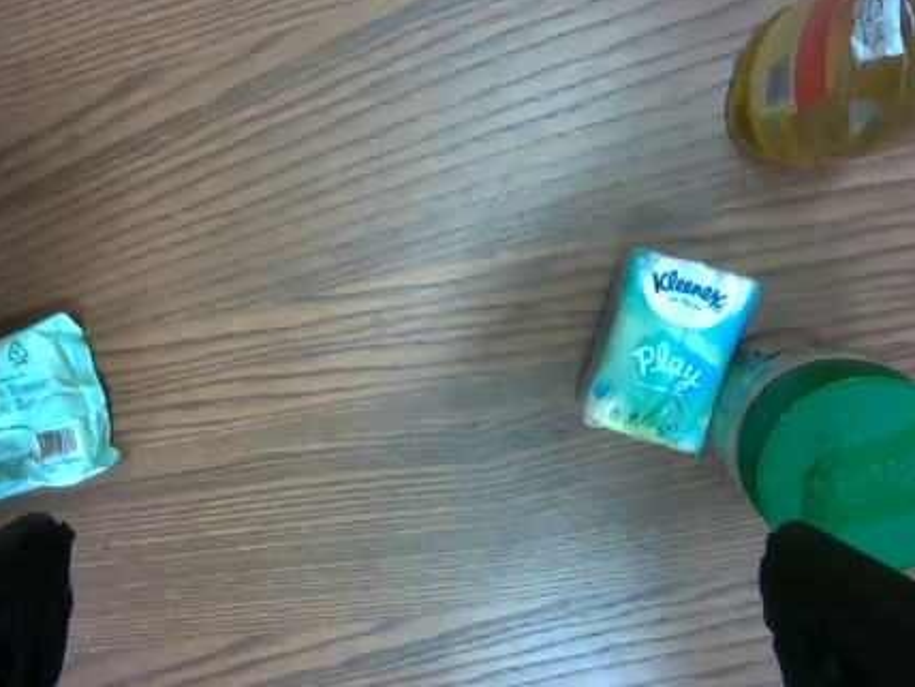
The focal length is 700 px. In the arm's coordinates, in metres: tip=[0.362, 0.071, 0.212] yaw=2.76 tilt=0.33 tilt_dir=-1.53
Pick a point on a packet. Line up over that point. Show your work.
Packet: at (7, 405)
Where the gripper would land: (503, 316)
Gap right in the picture: about -0.240 m
Gap up in the picture: about -0.047 m
Picture right, in the arm's axes = (cos(yaw), sin(yaw)) = (cos(2.76), sin(2.76)) = (-0.928, 0.372)
Picture up, in the arm's axes = (-sin(yaw), cos(yaw)) = (-0.372, -0.928)
Move = gap right * picture right + gap up * picture up = -0.240 * (-0.928, 0.372) + (-0.047) * (-0.372, -0.928) = (0.240, -0.046) m
New position = tip + move = (0.362, 0.071) + (0.240, -0.046) = (0.602, 0.025) m
Distance to move = sqrt(0.240^2 + (-0.046)^2) = 0.244 m
Already lined up (within 0.02 m)? 0.244 >= 0.02, so no
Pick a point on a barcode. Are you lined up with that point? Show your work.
Barcode: at (783, 69)
Where the gripper would land: (503, 316)
Gap right in the picture: about 0.091 m
Gap up in the picture: about 0.092 m
Picture right, in the arm's axes = (cos(yaw), sin(yaw)) = (cos(2.76), sin(2.76)) = (-0.928, 0.372)
Picture up, in the arm's axes = (-sin(yaw), cos(yaw)) = (-0.372, -0.928)
Move = gap right * picture right + gap up * picture up = 0.091 * (-0.928, 0.372) + 0.092 * (-0.372, -0.928) = (-0.119, -0.052) m
New position = tip + move = (0.362, 0.071) + (-0.119, -0.052) = (0.243, 0.019) m
Distance to move = sqrt((-0.119)^2 + (-0.052)^2) = 0.130 m
Lined up (within 0.02 m)? 0.130 >= 0.02, so no
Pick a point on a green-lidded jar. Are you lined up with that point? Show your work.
Green-lidded jar: at (849, 450)
Where the gripper would land: (503, 316)
Gap right in the picture: about 0.112 m
Gap up in the picture: about -0.026 m
Picture right, in the arm's axes = (cos(yaw), sin(yaw)) = (cos(2.76), sin(2.76)) = (-0.928, 0.372)
Picture up, in the arm's axes = (-sin(yaw), cos(yaw)) = (-0.372, -0.928)
Move = gap right * picture right + gap up * picture up = 0.112 * (-0.928, 0.372) + (-0.026) * (-0.372, -0.928) = (-0.094, 0.066) m
New position = tip + move = (0.362, 0.071) + (-0.094, 0.066) = (0.268, 0.137) m
Distance to move = sqrt((-0.094)^2 + 0.066^2) = 0.115 m
Lined up (within 0.02 m)? 0.115 >= 0.02, so no
